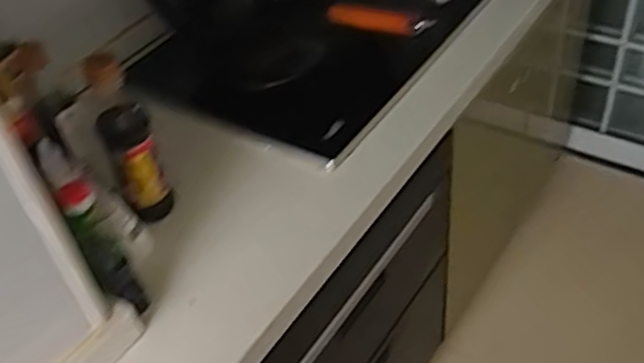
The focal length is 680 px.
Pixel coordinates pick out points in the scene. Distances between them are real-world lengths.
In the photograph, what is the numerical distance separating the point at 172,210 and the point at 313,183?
7.58 inches

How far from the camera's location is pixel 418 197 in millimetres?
1119

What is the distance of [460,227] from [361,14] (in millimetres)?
1065

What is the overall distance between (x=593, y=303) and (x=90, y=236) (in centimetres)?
154.5

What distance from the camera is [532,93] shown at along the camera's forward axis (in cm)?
197.8

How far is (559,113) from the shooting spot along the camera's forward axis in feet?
6.680

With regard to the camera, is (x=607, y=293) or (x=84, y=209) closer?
(x=84, y=209)

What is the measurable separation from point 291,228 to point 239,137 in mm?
190

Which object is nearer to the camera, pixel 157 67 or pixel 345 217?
pixel 345 217

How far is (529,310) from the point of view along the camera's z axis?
5.865 feet

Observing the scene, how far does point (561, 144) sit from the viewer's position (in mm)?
2090

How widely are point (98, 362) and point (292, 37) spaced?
581 mm

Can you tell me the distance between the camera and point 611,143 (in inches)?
80.80

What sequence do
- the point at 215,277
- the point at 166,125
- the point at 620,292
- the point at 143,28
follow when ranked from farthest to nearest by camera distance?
the point at 620,292
the point at 143,28
the point at 166,125
the point at 215,277

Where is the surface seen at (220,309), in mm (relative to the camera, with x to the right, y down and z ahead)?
(-119, 149, 798)

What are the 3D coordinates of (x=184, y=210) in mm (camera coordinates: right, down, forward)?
(-186, 40, 924)

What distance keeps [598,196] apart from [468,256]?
1.955 feet

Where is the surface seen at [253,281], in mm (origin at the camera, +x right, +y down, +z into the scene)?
(-83, 120, 822)

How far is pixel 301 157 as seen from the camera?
3.161 feet

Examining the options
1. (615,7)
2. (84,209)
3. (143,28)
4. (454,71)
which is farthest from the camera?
(615,7)

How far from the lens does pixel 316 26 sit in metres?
1.070

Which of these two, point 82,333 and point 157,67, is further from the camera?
point 157,67

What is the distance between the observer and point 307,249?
84.4 cm
